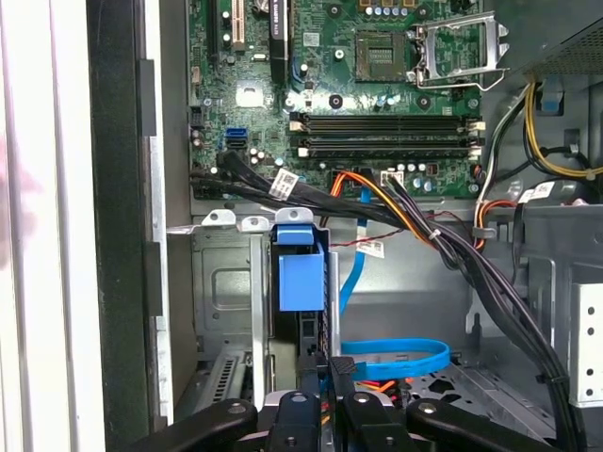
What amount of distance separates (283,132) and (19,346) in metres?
0.295

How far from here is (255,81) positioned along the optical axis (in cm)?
30.7

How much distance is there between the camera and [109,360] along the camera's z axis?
0.153 m

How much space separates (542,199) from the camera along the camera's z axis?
24.8 centimetres

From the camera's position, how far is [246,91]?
0.307 meters

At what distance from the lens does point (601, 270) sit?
0.667ft

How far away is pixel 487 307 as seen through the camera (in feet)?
0.741

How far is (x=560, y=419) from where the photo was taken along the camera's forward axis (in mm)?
206

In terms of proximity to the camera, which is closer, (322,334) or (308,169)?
(322,334)

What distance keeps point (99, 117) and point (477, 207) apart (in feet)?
0.924

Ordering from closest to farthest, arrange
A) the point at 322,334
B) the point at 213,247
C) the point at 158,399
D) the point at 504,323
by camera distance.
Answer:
1. the point at 158,399
2. the point at 322,334
3. the point at 504,323
4. the point at 213,247

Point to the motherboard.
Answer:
[377, 85]

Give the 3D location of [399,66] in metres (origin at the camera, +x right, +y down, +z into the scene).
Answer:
(0.084, -0.138, 0.312)

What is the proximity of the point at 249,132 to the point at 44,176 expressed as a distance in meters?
0.182

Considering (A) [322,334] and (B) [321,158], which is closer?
(A) [322,334]

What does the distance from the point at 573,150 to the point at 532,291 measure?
6.08 inches

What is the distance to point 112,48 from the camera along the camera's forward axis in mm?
149

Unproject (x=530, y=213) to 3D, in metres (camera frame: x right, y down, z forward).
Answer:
(0.159, -0.012, 0.254)
